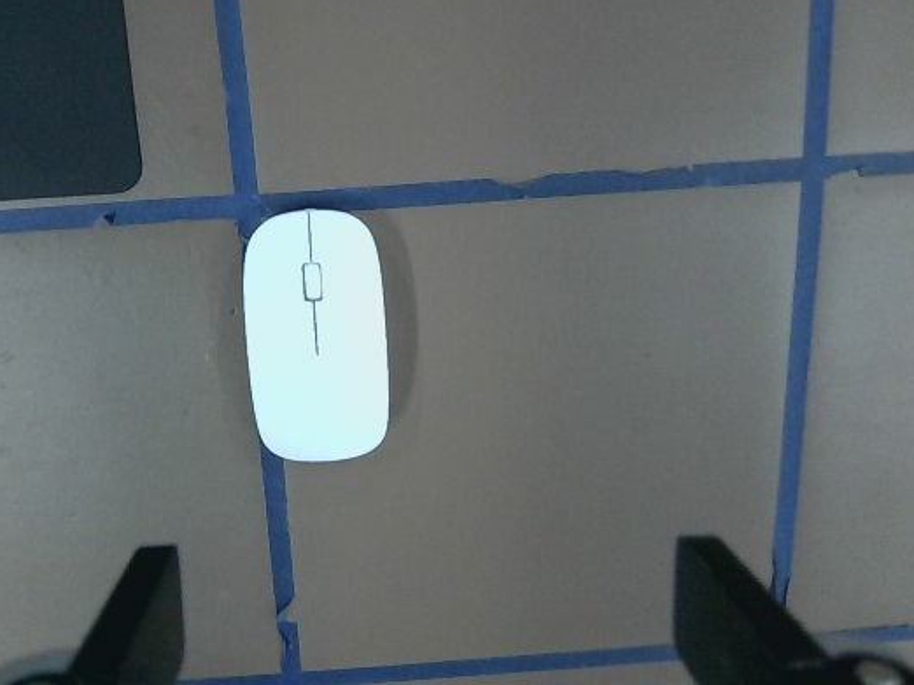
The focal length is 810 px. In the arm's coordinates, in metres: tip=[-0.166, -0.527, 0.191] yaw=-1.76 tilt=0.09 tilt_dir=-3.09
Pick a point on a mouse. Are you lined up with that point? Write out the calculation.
Mouse: pixel (314, 307)
Going straight down, the gripper lands at: (380, 310)
Offset right in the image ≈ -0.028 m
Offset up in the image ≈ 0.003 m
Image right, in the arm's axes = (cos(yaw), sin(yaw)) = (cos(-1.76), sin(-1.76)) = (-0.188, -0.982)
Image up, in the arm's axes = (-sin(yaw), cos(yaw)) = (0.982, -0.188)
Move = offset right · image right + offset up · image up = -0.028 · (-0.188, -0.982) + 0.003 · (0.982, -0.188) = (0.008, 0.027) m
New position = tip + move = (-0.166, -0.527) + (0.008, 0.027) = (-0.158, -0.500) m
Distance to move = √(0.008² + 0.027²) = 0.028 m
Lined up (within 0.02 m)? 0.028 ≥ 0.02, so no
